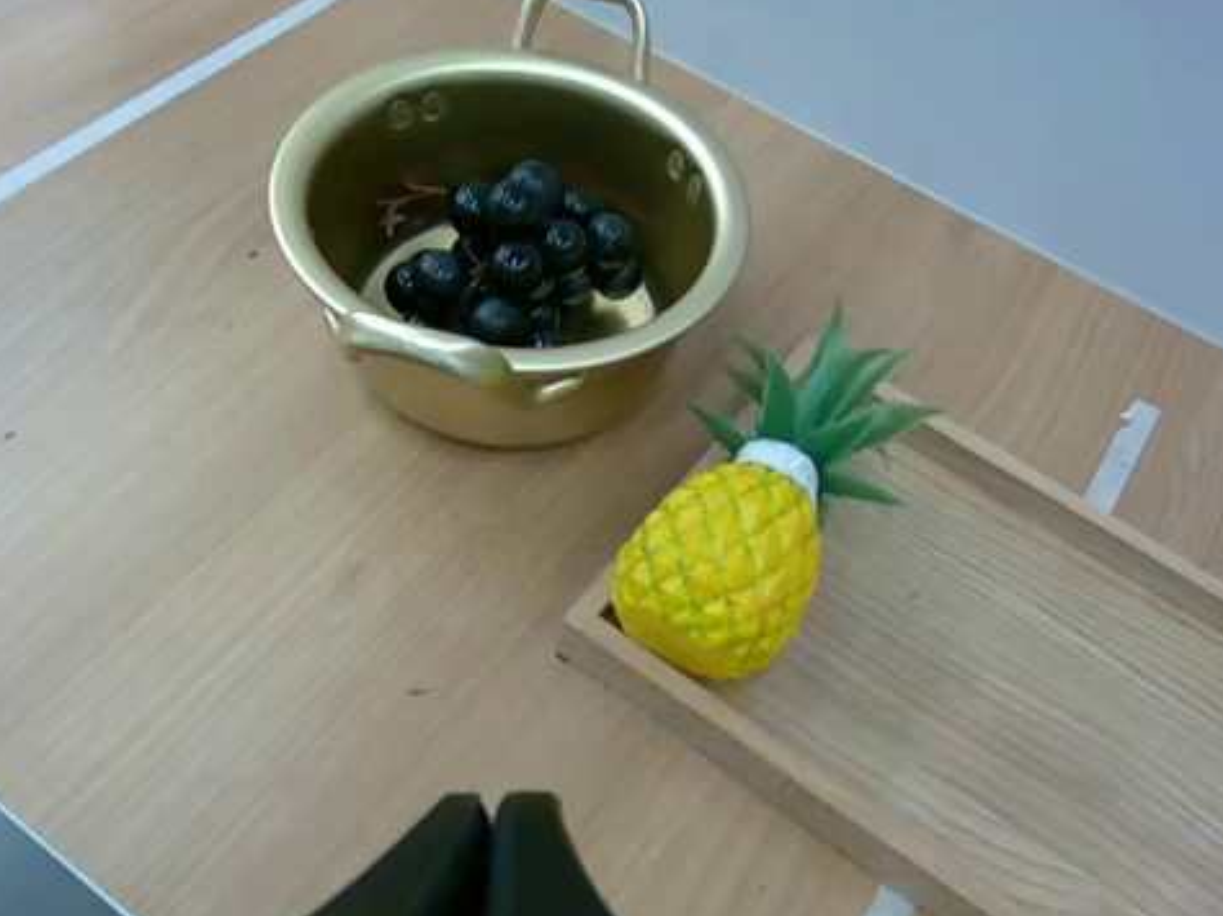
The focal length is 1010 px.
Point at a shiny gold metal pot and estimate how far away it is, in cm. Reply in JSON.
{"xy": [365, 166], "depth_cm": 38.4}
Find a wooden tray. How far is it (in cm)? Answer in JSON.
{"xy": [1157, 798], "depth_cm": 32.7}
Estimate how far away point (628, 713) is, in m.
0.331
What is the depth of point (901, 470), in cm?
38.4
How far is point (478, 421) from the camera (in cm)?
35.6
